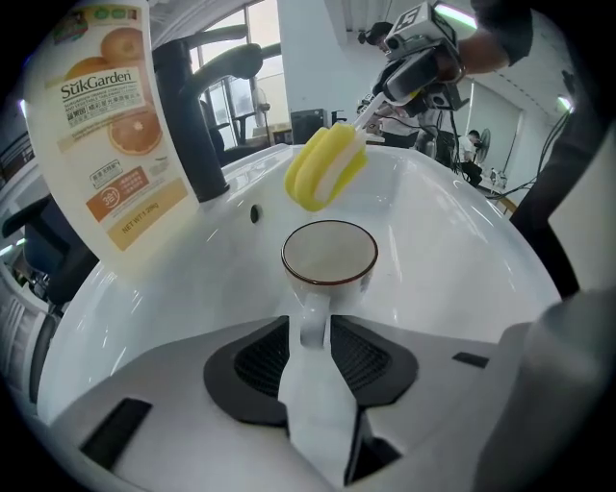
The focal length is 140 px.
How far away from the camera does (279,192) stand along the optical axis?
218 millimetres

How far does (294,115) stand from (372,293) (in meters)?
3.057

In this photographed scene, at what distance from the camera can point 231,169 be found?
0.218 meters

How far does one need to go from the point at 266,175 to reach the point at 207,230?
0.115 meters

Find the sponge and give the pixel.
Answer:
(325,167)

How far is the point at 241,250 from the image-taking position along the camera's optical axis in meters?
0.155

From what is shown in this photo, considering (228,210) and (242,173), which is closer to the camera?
(228,210)

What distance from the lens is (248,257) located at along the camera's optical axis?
168 millimetres

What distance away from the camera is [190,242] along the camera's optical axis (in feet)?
0.330

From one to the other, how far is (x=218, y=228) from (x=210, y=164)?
0.078 m

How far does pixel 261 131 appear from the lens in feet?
8.789

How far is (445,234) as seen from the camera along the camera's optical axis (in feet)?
0.435

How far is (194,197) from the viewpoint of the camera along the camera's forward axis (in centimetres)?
11.8

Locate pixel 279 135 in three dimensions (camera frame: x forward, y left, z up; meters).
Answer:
(2.720, 0.677, 2.389)

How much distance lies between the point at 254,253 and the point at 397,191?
0.314 m

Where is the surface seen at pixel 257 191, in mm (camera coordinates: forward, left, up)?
(172, 67, 66)

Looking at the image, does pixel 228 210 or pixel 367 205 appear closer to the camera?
pixel 228 210

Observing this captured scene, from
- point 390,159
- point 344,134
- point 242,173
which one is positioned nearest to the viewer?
point 344,134
